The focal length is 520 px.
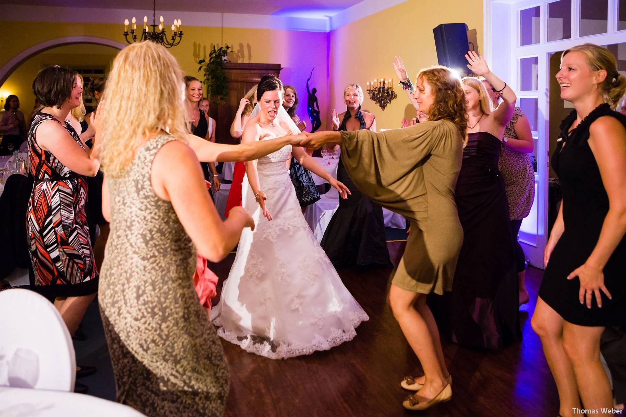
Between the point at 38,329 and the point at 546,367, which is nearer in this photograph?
the point at 38,329

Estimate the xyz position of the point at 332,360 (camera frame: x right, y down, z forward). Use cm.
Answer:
(11, 84, 291)

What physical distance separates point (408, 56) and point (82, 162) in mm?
5471

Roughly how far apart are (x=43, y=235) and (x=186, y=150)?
4.96ft

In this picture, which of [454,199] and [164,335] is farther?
[454,199]

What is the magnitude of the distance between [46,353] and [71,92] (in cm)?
173

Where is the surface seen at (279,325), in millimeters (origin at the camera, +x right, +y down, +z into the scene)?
(-194, 668, 2994)

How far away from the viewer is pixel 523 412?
2328 mm

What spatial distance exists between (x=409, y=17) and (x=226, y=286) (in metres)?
5.01

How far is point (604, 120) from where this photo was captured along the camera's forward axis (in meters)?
1.79

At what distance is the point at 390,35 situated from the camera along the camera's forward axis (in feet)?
24.4

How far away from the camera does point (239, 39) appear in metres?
9.55

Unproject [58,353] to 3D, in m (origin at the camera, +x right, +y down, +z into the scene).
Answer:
(-0.54, 0.31, 1.11)

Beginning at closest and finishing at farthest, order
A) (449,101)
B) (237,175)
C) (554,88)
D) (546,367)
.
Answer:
(449,101) → (546,367) → (237,175) → (554,88)

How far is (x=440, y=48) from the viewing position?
5562 millimetres

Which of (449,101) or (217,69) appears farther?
(217,69)

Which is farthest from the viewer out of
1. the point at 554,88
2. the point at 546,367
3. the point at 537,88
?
the point at 554,88

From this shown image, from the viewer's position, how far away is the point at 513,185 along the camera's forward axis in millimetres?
3861

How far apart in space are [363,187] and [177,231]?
1132 mm

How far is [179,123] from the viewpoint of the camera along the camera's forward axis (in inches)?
55.4

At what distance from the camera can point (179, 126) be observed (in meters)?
1.41

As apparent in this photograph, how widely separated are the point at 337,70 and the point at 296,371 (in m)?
7.71

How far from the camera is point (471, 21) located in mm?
5520
